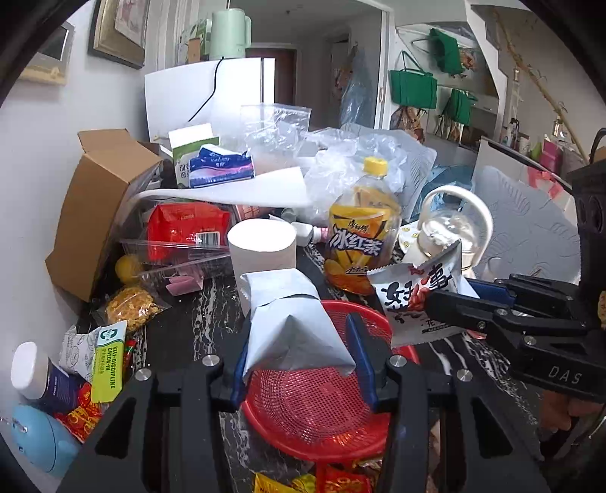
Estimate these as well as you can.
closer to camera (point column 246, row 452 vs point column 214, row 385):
Point column 214, row 385.
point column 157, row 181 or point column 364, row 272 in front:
Point column 364, row 272.
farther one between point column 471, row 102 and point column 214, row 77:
Point column 471, row 102.
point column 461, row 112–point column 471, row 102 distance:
25.4 cm.
